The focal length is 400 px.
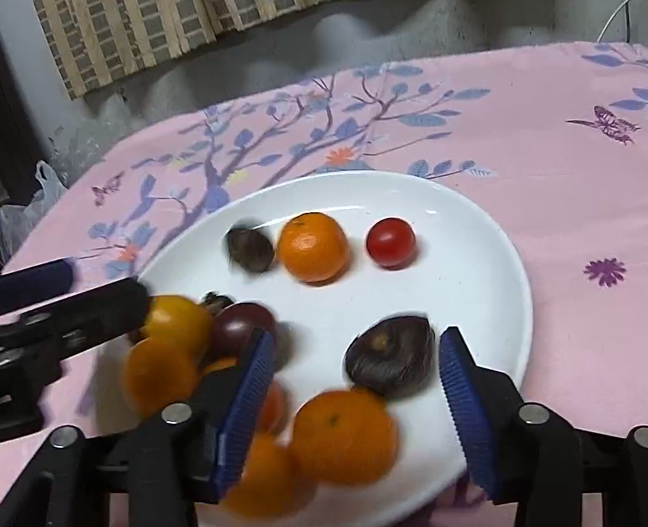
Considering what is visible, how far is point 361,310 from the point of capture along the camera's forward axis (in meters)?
0.233

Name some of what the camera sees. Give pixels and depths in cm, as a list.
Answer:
- orange (346, 437): 14.3 cm
- white plate (493, 274): 19.8 cm
- red cherry tomato (389, 243): 23.7 cm
- dark chestnut (389, 356): 17.4 cm

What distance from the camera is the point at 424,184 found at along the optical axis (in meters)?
0.257

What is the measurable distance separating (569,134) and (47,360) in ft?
1.275

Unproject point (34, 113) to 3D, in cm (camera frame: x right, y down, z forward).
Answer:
(-119.3, -56.9, 123.3)

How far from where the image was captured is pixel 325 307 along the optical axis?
0.243 m

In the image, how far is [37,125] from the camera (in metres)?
1.270

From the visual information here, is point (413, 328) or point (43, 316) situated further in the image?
point (413, 328)

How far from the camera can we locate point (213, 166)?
1.414ft

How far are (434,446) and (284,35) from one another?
3.321 ft

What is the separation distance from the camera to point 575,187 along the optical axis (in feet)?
0.816

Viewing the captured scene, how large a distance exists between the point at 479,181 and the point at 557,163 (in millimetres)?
70

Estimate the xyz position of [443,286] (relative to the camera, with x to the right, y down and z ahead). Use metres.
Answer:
(0.068, 0.014, 0.222)

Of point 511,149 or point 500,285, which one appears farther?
point 511,149

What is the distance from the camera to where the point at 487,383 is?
0.297 ft

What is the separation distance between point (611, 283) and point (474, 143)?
0.625 feet

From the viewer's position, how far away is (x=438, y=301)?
217 millimetres

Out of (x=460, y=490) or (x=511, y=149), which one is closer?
(x=460, y=490)
